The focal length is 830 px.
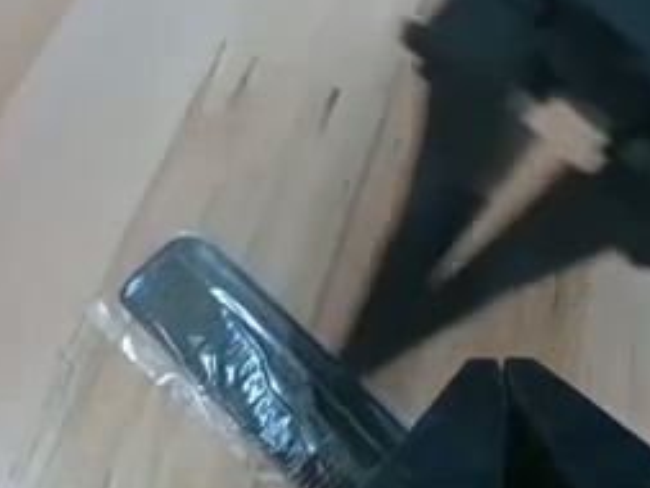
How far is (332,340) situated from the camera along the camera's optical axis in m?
0.228

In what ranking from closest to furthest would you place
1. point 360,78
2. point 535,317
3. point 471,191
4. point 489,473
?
1. point 489,473
2. point 471,191
3. point 535,317
4. point 360,78

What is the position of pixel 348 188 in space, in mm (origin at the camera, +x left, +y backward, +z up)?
(-8, -248, 16)

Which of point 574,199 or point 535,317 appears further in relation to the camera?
point 535,317

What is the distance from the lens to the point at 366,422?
0.721ft

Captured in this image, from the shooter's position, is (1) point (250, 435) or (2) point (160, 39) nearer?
(1) point (250, 435)

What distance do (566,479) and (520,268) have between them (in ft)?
0.334

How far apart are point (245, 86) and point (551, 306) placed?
0.113 meters

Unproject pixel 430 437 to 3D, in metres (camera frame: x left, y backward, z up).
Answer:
(-0.010, -0.077, -0.018)

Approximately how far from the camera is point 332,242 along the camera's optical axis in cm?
24.0

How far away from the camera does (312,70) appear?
26.3 cm

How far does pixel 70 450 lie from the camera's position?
0.206 meters

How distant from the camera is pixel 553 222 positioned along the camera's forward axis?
16.2cm

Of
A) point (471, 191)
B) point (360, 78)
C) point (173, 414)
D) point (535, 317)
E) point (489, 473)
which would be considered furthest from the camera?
point (360, 78)

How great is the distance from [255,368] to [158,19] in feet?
0.369

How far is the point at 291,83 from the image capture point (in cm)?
25.9

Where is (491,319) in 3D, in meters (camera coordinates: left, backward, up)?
(-0.049, -0.238, -0.022)

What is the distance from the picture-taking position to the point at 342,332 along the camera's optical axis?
0.229 metres

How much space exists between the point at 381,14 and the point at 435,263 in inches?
5.04

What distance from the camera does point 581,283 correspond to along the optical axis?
0.248m

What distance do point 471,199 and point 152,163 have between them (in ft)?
0.337

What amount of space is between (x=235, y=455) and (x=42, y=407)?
4.7 cm

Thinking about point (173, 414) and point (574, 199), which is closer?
point (574, 199)
